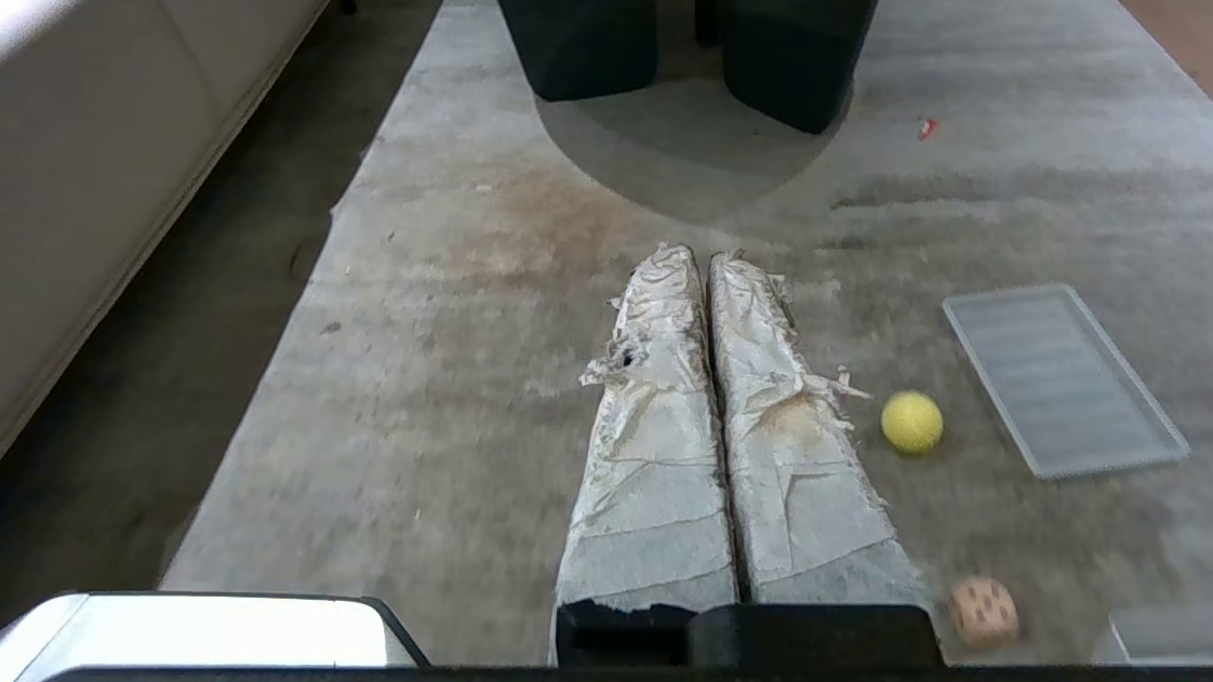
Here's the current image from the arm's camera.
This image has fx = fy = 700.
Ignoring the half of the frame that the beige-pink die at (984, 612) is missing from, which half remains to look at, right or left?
right
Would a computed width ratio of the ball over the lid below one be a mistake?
no
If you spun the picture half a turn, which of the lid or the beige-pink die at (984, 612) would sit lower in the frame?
the lid
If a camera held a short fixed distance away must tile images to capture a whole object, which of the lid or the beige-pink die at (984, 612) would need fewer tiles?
the beige-pink die
